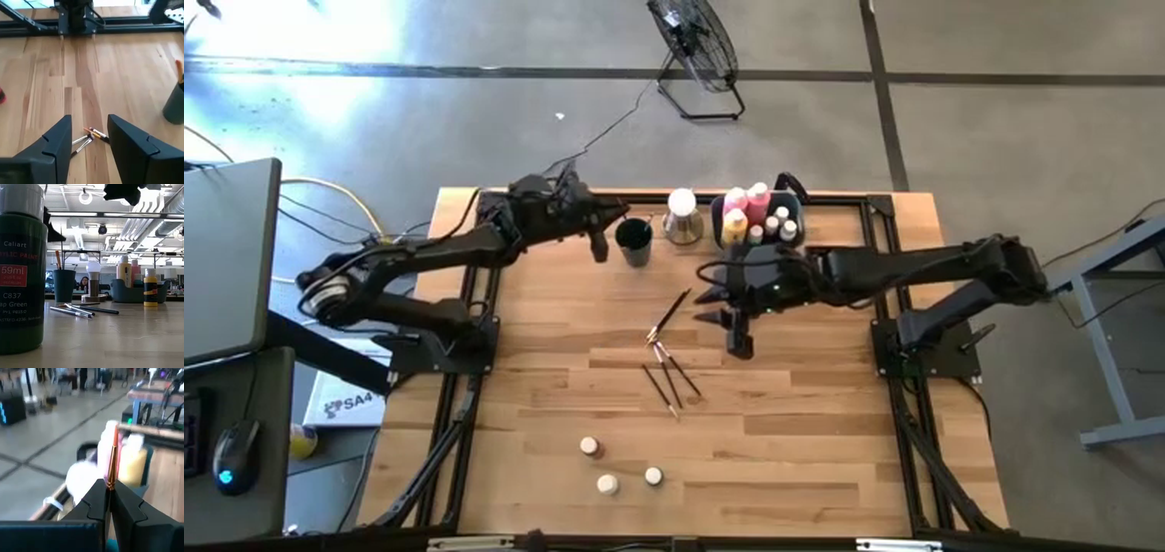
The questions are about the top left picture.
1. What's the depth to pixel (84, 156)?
34.0 centimetres or so.
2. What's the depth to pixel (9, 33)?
53.5 centimetres or so.
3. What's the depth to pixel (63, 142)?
6.8 centimetres or so.
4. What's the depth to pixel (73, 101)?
41.3 centimetres or so.
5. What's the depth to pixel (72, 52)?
51.6 centimetres or so.
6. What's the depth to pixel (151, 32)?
59.1 centimetres or so.
